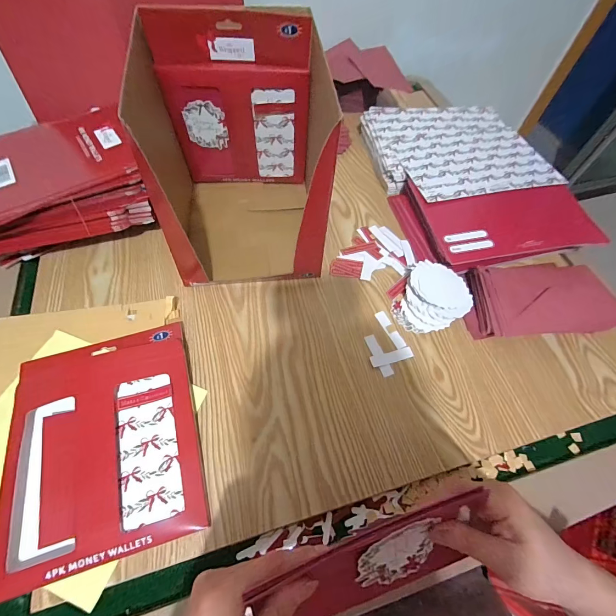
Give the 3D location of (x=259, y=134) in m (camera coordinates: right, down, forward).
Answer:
(-0.070, -0.254, 0.464)

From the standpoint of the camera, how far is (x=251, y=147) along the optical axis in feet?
1.574

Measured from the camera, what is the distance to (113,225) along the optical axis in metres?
0.431

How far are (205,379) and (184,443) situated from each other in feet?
0.252

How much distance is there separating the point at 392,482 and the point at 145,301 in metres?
0.386

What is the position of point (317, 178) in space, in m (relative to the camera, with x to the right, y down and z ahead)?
(0.009, -0.128, 0.314)

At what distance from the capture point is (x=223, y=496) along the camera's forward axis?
0.329 meters

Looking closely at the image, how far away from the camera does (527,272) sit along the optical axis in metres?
0.441

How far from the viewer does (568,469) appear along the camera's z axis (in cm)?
51.6

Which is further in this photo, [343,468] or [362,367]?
[362,367]

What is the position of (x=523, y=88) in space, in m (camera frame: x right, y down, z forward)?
(0.653, -0.665, 0.959)

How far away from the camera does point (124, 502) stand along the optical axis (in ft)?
1.008

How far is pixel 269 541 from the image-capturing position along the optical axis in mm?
320

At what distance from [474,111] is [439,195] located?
261mm

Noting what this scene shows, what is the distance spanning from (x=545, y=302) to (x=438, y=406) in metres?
0.203

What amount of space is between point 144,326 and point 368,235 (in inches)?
14.01

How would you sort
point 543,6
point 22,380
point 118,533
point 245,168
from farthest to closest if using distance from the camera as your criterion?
point 543,6, point 245,168, point 22,380, point 118,533

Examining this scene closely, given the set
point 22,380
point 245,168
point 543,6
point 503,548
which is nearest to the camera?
point 503,548

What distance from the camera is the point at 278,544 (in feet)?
1.047

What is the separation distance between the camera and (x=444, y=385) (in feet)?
1.302

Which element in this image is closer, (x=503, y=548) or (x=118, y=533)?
(x=503, y=548)

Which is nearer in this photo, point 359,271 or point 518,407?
point 518,407

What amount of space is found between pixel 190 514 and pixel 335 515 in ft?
0.490
